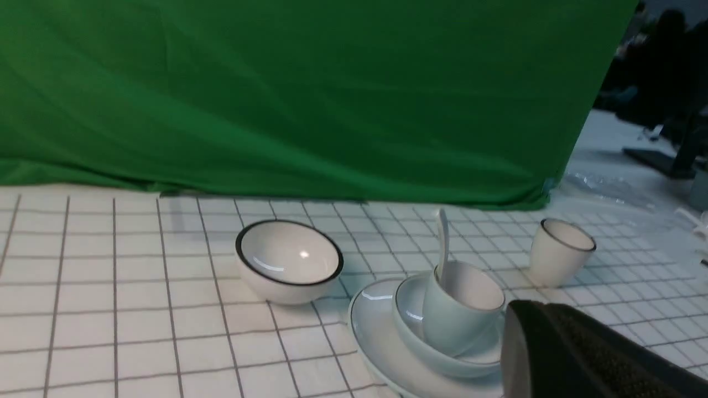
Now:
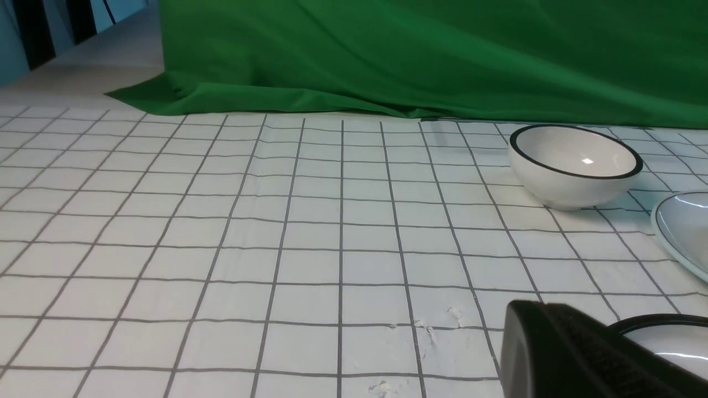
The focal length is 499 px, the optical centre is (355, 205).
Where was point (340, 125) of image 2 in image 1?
[65, 203]
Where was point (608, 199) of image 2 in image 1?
[318, 296]
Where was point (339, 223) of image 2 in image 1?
[49, 349]
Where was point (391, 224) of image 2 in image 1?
[110, 343]
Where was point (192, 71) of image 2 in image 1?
out of view
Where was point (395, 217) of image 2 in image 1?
[116, 332]
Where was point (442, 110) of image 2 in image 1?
[183, 185]
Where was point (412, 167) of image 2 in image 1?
[142, 261]
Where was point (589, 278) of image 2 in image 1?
[293, 382]
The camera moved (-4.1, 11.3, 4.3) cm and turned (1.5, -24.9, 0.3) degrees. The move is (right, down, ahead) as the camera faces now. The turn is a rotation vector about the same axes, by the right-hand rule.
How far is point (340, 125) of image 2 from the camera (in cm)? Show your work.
In image 1: (65, 203)
Lens distortion: small
Without the rotation = (65, 203) rotated by (-1.5, 24.9, -0.3) degrees = (309, 216)
Shift in y = 216 - 125 = 91 px
Pixels from centre = 216 - 205 = 11 px
Depth = (focal length * move down - pixels from centre * move ahead) / shift = (499 * 11.3 - 11 * 4.3) / 91 = (5638.7 - 47.3) / 91 = 5591.4 / 91 = 61.4 cm
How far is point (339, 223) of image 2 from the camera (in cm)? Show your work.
In image 1: (49, 349)
Lens distortion: small
Without the rotation = (49, 349) rotated by (-1.5, 24.9, -0.3) degrees = (297, 343)
Shift in y = 343 - 223 = 120 px
Pixels from centre = 343 - 205 = 138 px
Depth = (focal length * move down - pixels from centre * move ahead) / shift = (499 * 11.3 - 138 * 4.3) / 120 = (5638.7 - 593.4) / 120 = 5045.3 / 120 = 42.0 cm
